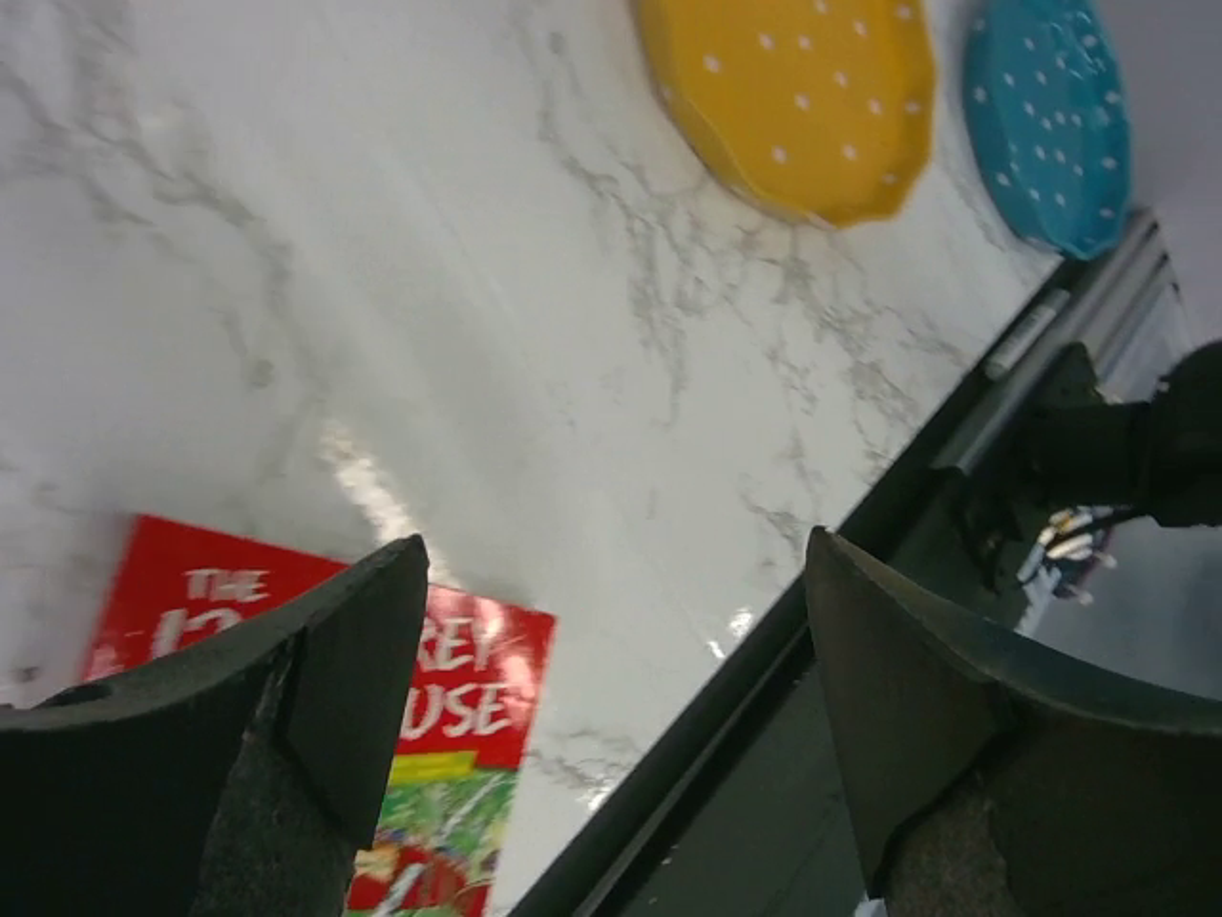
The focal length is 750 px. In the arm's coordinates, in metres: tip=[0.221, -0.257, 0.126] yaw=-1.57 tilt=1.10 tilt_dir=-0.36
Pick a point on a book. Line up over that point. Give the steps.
Book: pixel (188, 581)
Spot straight below the gripper: (409, 551)
Offset right in the image ~ -0.066 m
Offset up in the image ~ -0.008 m
Image right, in the arm's axes = (cos(yaw), sin(yaw)) = (cos(-1.57), sin(-1.57)) = (0.001, -1.000)
Image up, in the arm's axes = (-sin(yaw), cos(yaw)) = (1.000, 0.001)
Move = offset right * image right + offset up * image up = -0.066 * (0.001, -1.000) + (-0.008) * (1.000, 0.001) = (-0.008, 0.066) m
Goal = tip + move = (0.221, -0.257) + (-0.008, 0.066) = (0.213, -0.191) m
Distance to move = sqrt((-0.008)**2 + 0.066**2) = 0.066 m
Already lined up (within 0.02 m)? 0.066 >= 0.02, so no
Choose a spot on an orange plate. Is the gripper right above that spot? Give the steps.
Orange plate: pixel (799, 100)
Spot straight below the gripper: (409, 551)
Offset right in the image ~ 0.176 m
Offset up in the image ~ 0.213 m
Image right, in the arm's axes = (cos(yaw), sin(yaw)) = (cos(-1.57), sin(-1.57)) = (0.001, -1.000)
Image up, in the arm's axes = (-sin(yaw), cos(yaw)) = (1.000, 0.001)
Move = offset right * image right + offset up * image up = 0.176 * (0.001, -1.000) + 0.213 * (1.000, 0.001) = (0.213, -0.176) m
Goal = tip + move = (0.221, -0.257) + (0.213, -0.176) = (0.434, -0.433) m
Distance to move = sqrt(0.213**2 + (-0.176)**2) = 0.276 m
Lined up (within 0.02 m)? 0.276 >= 0.02, so no
